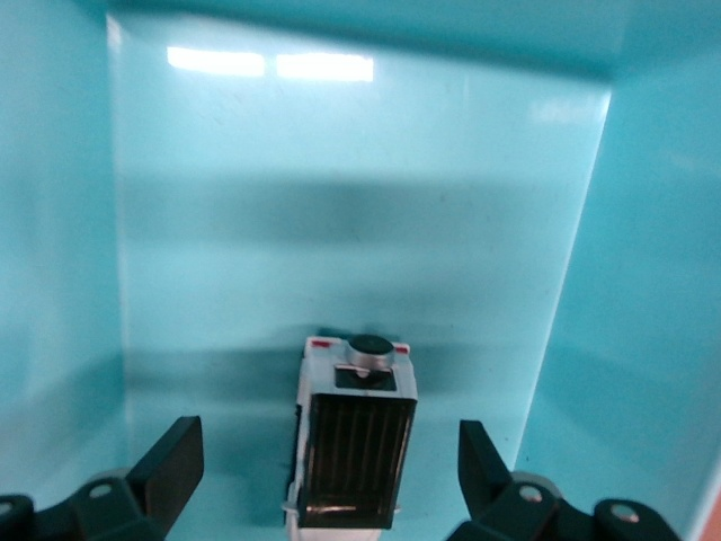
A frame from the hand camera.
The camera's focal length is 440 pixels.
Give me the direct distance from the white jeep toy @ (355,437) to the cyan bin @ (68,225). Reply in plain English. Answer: Looks like 138 millimetres.
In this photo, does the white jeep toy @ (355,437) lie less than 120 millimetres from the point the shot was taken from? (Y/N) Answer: N
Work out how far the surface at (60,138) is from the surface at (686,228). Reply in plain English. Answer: roughly 228 millimetres
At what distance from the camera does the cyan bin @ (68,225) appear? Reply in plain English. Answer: 158 millimetres or so.
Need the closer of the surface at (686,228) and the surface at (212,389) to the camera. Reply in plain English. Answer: That would be the surface at (686,228).
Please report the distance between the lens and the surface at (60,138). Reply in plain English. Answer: The depth is 149 millimetres.
